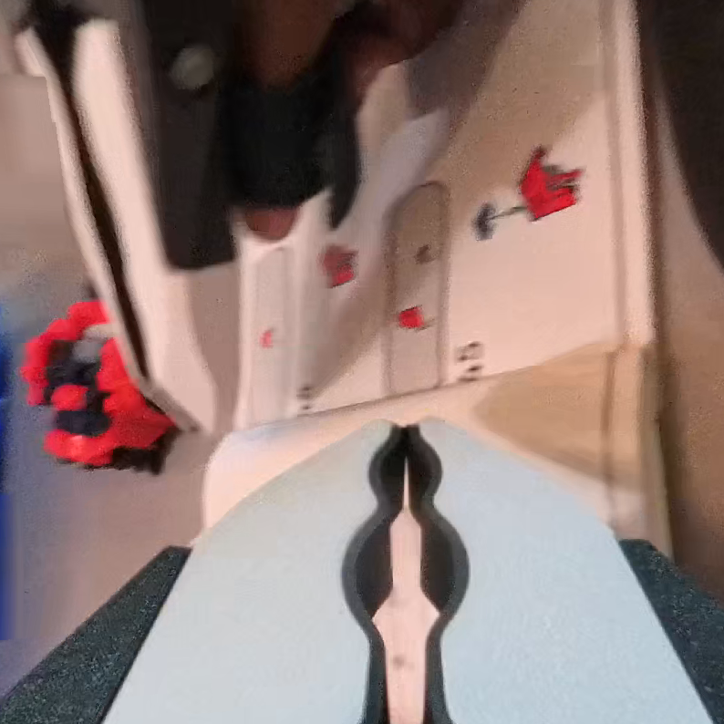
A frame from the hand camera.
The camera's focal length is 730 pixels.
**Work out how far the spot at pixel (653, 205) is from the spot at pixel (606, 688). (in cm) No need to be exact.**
About 11 centimetres.

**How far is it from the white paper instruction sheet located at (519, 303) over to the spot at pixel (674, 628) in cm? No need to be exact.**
About 10 centimetres.

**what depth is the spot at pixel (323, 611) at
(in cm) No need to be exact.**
About 8 centimetres.

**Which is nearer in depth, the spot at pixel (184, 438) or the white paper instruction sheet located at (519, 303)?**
The white paper instruction sheet located at (519, 303).

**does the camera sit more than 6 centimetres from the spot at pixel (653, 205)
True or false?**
True.

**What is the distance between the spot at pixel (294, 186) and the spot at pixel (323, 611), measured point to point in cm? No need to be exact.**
About 10 centimetres.

